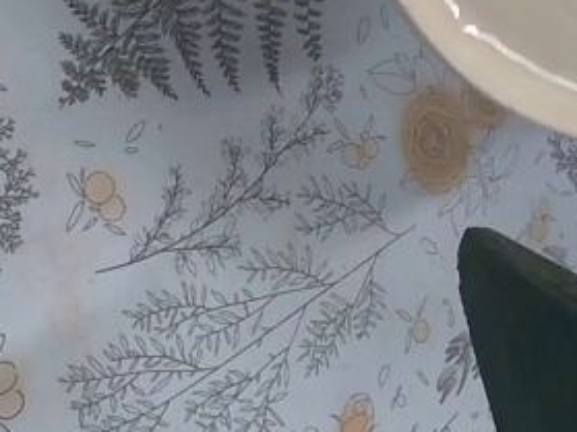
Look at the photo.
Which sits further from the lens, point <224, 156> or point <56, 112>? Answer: point <224, 156>
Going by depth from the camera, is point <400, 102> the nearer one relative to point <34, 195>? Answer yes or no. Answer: No
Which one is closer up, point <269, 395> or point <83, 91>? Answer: point <83, 91>
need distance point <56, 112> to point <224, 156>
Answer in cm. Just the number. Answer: 6.1
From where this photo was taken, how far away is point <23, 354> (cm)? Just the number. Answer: 22.8
